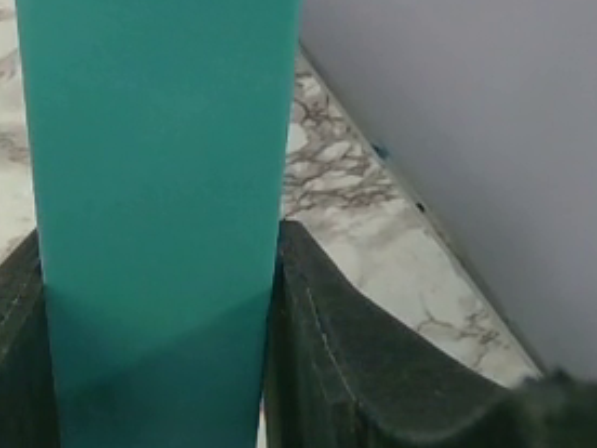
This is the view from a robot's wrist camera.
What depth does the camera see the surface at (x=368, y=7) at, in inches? 22.0 in
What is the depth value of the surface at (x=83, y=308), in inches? 4.4 in
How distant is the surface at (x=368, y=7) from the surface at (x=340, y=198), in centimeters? 12.7 cm
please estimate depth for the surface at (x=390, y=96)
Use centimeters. 58.7 cm
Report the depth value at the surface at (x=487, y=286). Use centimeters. 58.3 cm
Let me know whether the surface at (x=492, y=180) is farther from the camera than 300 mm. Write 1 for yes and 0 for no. 1
